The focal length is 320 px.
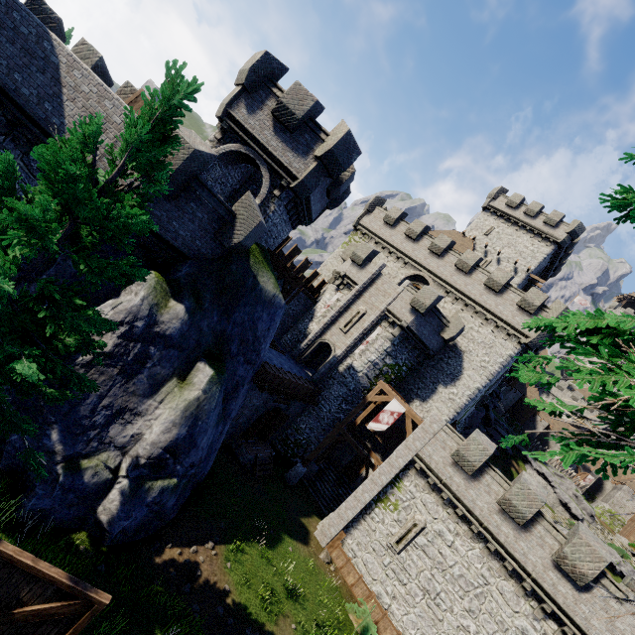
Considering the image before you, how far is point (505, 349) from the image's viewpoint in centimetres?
2527

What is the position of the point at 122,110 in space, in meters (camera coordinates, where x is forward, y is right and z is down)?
(10.99, -6.75, -7.16)

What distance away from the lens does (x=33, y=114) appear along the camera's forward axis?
434 inches

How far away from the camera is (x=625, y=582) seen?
15.1 m

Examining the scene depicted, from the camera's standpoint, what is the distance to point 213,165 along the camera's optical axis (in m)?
15.7

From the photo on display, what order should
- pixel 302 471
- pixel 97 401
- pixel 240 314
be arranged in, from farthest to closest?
pixel 302 471 → pixel 240 314 → pixel 97 401

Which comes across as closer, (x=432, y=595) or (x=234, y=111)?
(x=234, y=111)

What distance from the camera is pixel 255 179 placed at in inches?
773

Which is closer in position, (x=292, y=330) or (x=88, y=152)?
(x=88, y=152)

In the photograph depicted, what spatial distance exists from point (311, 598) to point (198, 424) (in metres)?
10.9

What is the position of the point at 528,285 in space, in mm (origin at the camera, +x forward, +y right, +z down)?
(40031, 26583, -4066)

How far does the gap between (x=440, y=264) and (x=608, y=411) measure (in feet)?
87.7

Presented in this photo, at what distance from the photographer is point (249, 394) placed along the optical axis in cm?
1844

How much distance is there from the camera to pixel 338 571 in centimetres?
1883

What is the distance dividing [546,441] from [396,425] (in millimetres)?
47336

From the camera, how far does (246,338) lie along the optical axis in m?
15.2

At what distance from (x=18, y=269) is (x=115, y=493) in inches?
315

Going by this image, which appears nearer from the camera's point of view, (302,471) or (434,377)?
(302,471)

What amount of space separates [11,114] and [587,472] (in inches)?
2931

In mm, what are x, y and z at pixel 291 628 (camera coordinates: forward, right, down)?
(13242, -1097, 12973)

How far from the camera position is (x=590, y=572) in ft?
47.7

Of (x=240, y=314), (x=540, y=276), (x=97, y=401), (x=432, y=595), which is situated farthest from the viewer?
(x=540, y=276)

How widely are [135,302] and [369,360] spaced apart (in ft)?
59.2
